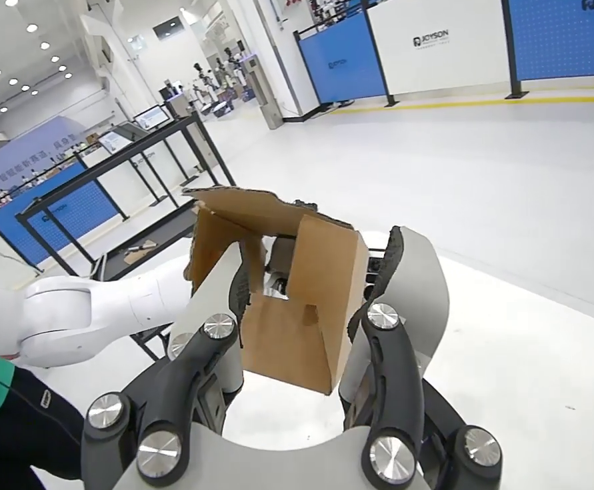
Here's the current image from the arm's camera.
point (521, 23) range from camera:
88.4 in
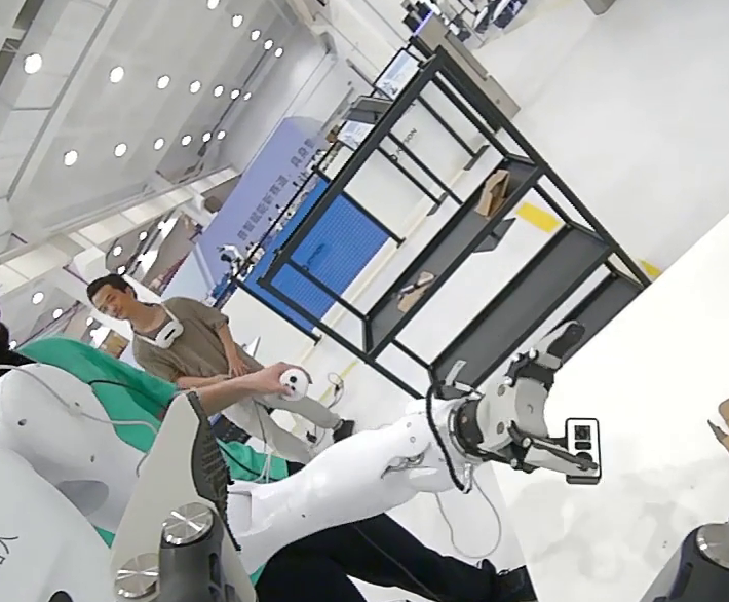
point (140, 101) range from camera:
217.8 in
